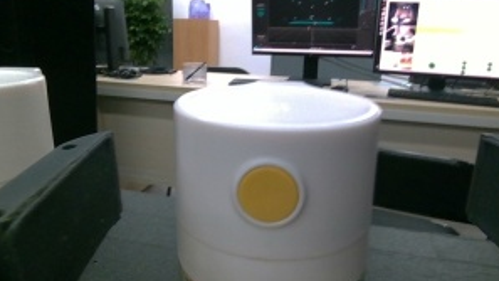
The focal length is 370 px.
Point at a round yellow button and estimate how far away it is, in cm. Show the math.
Position in the image: (269, 192)
Opposite edges: (241, 207), (295, 180)
Span in the image = sqrt((295 - 241)^2 + (207 - 180)^2) = 60 px
Actual span ≈ 1.4 cm
Depth = focal length * actual span / span in the image = 370 * 1.4 / 60 = 8.6 cm
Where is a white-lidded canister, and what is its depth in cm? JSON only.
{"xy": [276, 138], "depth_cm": 8.0}
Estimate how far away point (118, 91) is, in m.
1.668
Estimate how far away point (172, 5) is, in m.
4.768
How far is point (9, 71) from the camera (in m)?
0.153
